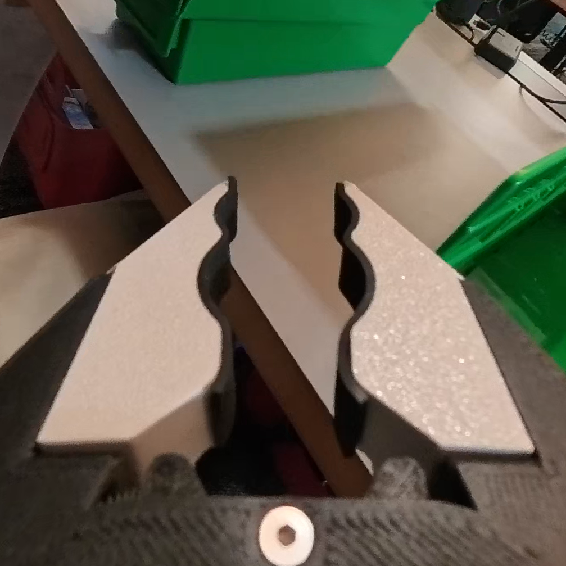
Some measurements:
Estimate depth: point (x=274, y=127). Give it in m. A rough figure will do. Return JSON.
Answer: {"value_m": 0.30}
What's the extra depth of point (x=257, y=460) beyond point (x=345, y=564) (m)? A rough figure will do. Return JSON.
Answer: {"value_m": 0.19}
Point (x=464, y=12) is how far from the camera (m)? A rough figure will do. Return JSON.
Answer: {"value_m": 0.65}
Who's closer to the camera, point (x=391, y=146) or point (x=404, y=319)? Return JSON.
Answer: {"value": "point (x=404, y=319)"}
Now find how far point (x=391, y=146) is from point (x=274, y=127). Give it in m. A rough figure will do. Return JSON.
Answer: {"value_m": 0.11}
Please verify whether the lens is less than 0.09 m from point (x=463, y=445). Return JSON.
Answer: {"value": true}
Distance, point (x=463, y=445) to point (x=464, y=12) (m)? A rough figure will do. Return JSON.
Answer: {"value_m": 0.77}
